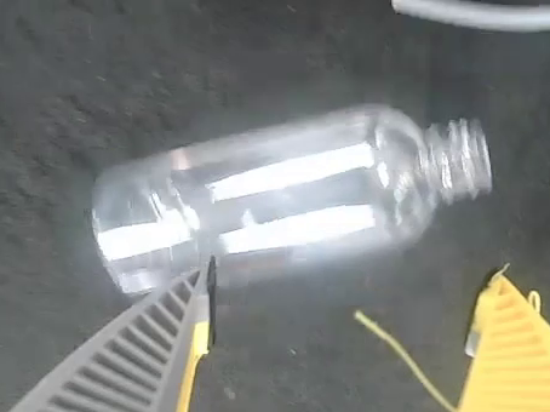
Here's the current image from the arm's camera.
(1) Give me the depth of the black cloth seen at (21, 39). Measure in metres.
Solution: approx. 0.190 m
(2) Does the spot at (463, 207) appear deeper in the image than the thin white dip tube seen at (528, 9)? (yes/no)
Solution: yes
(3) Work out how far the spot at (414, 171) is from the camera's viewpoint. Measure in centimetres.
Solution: approx. 18.3 cm
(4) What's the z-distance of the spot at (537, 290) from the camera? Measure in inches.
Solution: approx. 7.5 in
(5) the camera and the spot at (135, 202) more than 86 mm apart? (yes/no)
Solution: yes
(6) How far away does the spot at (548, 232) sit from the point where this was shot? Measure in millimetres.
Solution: approx. 183 mm
